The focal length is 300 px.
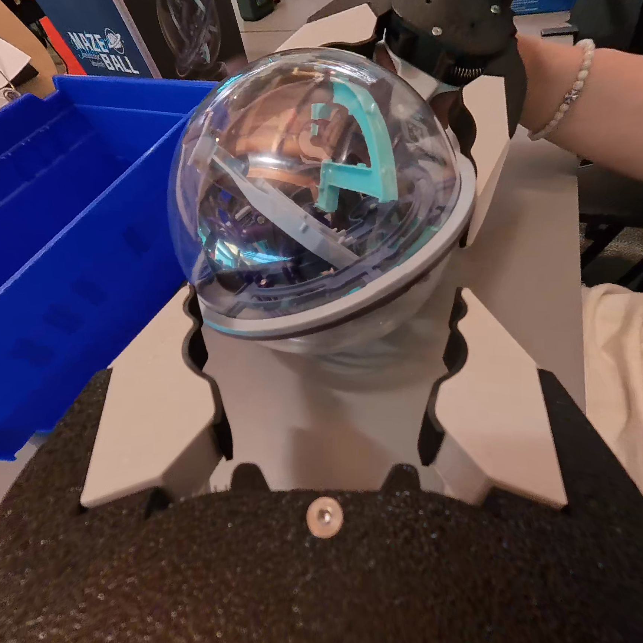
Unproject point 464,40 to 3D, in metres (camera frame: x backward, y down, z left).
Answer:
(-0.164, -0.162, -0.082)

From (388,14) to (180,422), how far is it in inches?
9.69

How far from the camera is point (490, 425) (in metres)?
0.070

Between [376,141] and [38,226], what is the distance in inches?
15.04

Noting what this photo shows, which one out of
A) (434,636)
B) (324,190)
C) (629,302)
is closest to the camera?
(434,636)

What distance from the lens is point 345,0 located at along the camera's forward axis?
0.564ft

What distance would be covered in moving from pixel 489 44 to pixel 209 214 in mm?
188

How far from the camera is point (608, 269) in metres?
1.012

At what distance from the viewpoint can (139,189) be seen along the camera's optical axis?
203 mm

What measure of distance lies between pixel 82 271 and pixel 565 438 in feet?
0.797

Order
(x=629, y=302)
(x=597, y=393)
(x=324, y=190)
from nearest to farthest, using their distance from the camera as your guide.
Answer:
(x=324, y=190) → (x=597, y=393) → (x=629, y=302)

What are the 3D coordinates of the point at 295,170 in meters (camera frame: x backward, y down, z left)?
(-0.113, -0.059, 0.010)

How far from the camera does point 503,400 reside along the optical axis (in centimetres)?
7.6

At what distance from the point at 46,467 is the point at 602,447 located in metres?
0.117

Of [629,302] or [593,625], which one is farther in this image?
[629,302]

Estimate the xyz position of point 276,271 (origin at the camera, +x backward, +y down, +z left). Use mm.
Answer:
(-116, -20, 17)

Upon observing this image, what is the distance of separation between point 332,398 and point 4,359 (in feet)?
0.610

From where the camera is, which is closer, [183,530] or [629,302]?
[183,530]

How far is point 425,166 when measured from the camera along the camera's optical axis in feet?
0.393

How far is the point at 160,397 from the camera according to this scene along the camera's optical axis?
0.254 ft

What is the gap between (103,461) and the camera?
64mm

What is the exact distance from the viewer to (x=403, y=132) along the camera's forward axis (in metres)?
0.119
